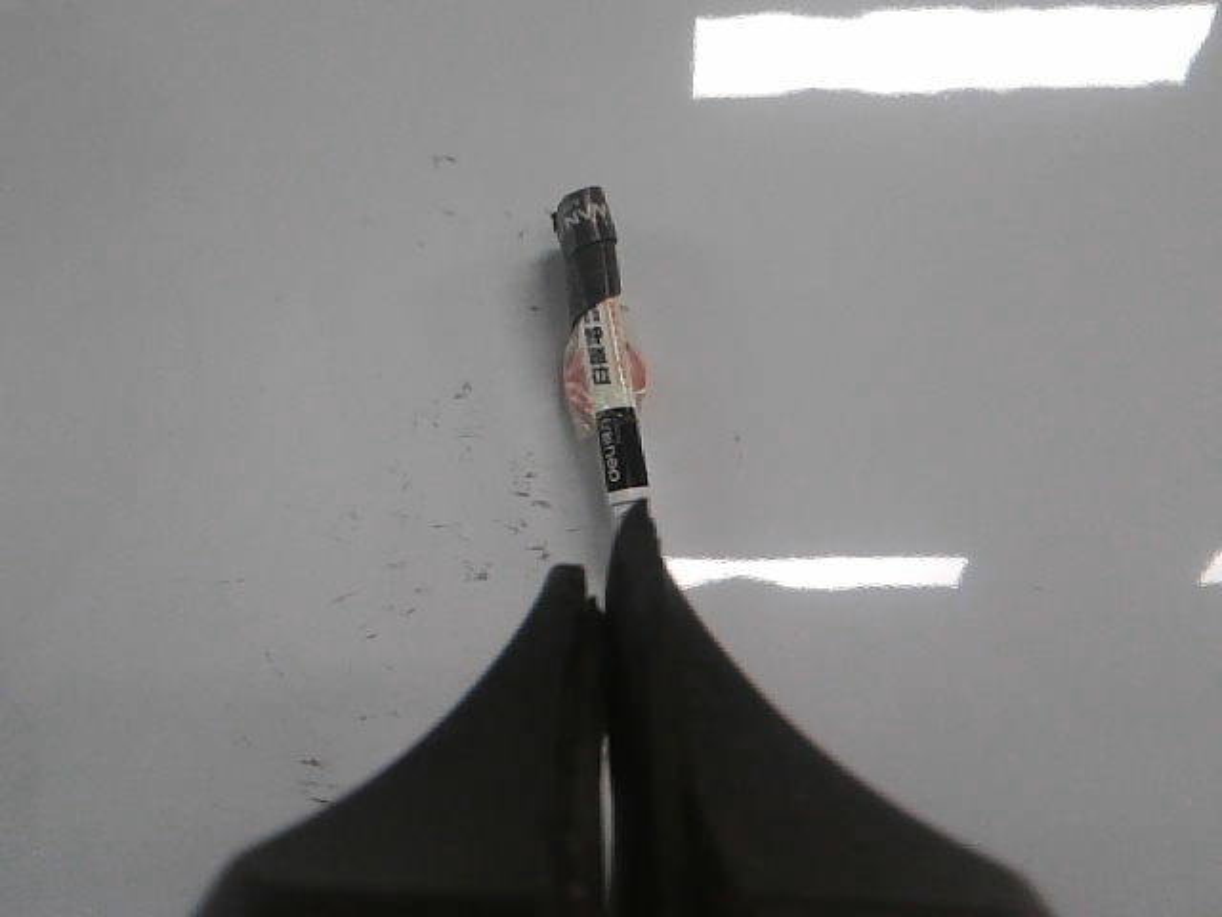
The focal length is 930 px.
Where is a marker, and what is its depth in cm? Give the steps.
Position in the image: (604, 371)
Opposite edges: (590, 187), (613, 515)
Size in the image = √((613 - 590)² + (515 - 187)²) = 329 px
True size ≈ 10.7 cm
Distance from the camera = focal length · true size / size in the image = 930 · 10.7 / 329 = 30.2 cm
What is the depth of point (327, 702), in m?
0.320
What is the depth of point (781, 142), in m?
0.368
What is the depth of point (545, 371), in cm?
34.5
